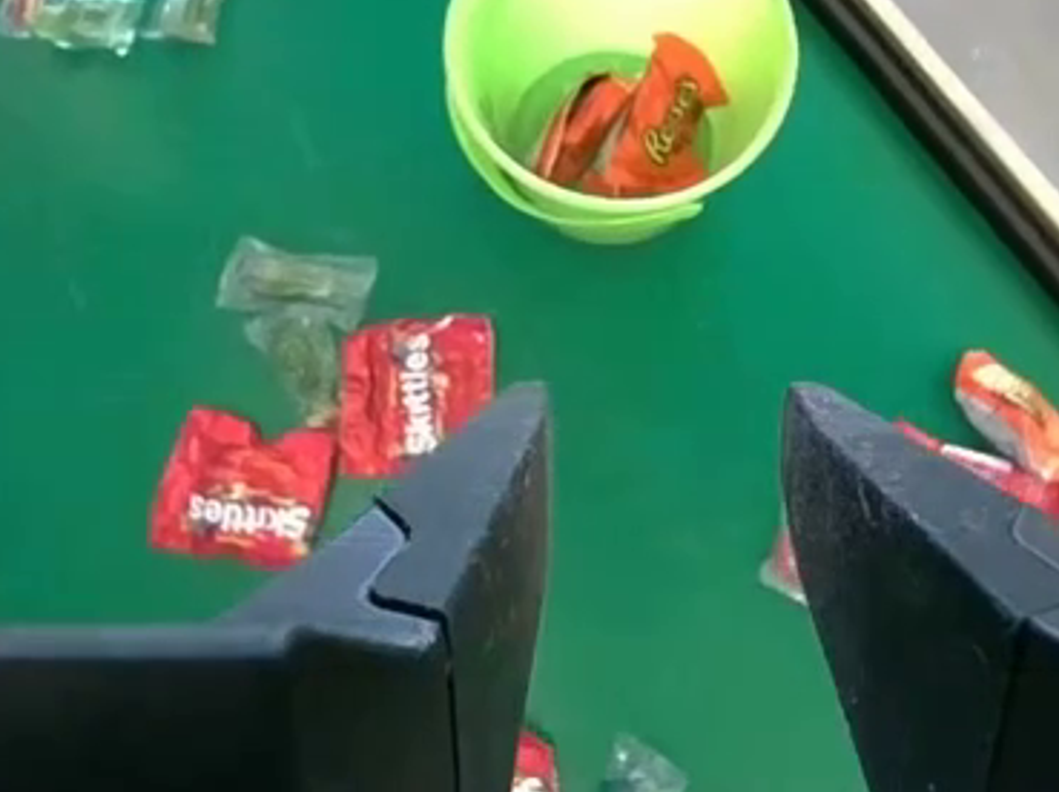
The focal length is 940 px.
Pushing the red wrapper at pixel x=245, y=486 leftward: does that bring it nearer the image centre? no
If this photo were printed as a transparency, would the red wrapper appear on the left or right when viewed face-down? right
